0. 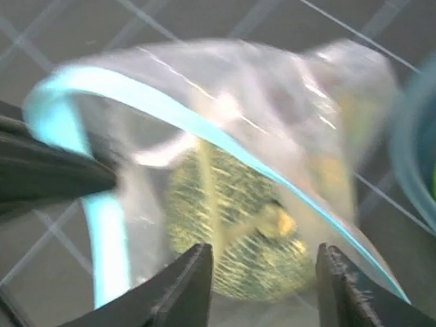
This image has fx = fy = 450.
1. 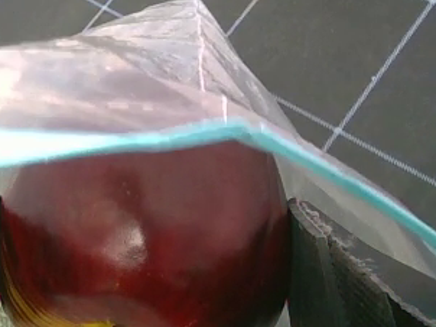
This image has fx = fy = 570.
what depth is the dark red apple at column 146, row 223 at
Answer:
11.2 centimetres.
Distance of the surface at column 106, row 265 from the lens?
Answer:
Its depth is about 11.0 centimetres.
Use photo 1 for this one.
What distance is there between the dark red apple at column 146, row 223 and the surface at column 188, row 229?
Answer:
0.9 centimetres
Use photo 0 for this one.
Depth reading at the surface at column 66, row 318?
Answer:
Its depth is about 40.2 centimetres.
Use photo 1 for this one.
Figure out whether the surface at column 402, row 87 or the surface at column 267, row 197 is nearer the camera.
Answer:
The surface at column 267, row 197, it seems.
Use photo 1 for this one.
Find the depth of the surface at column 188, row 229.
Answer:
Its depth is about 11.4 centimetres.
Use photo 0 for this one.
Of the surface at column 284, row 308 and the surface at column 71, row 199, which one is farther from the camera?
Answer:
The surface at column 284, row 308 is deeper.
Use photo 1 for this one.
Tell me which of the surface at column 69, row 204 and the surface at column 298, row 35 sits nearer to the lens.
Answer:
That would be the surface at column 69, row 204.
